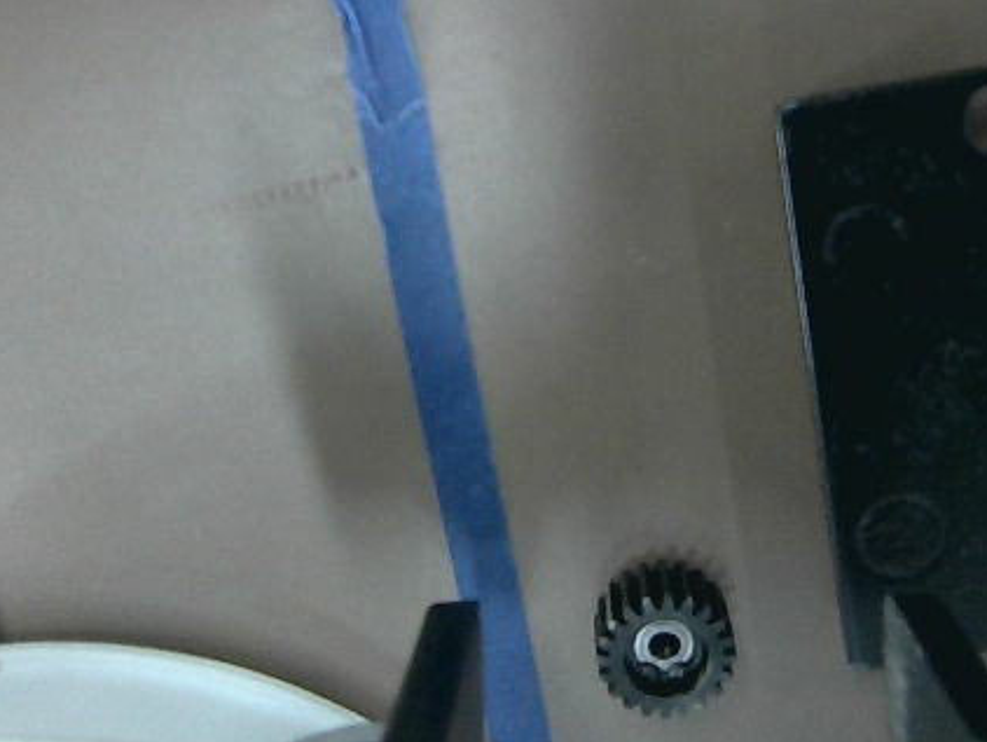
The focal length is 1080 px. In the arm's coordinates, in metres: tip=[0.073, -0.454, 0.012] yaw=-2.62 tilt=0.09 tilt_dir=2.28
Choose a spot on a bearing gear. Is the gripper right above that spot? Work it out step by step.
Bearing gear: pixel (665, 642)
Spot straight below the gripper: (675, 627)
Gap right in the image ≈ -0.001 m
Gap up in the image ≈ -0.004 m
Image right, in the arm's axes = (cos(yaw), sin(yaw)) = (cos(-2.62), sin(-2.62)) = (-0.867, -0.498)
Image up, in the arm's axes = (-sin(yaw), cos(yaw)) = (0.498, -0.867)
Move = gap right × image right + gap up × image up = -0.001 × (-0.867, -0.498) + (-0.004) × (0.498, -0.867) = (-0.001, 0.004) m
New position = tip + move = (0.073, -0.454) + (-0.001, 0.004) = (0.072, -0.450) m
Distance to move = √((-0.001)² + 0.004²) = 0.004 m
Lined up (within 0.02 m)? 0.004 < 0.02, so yes
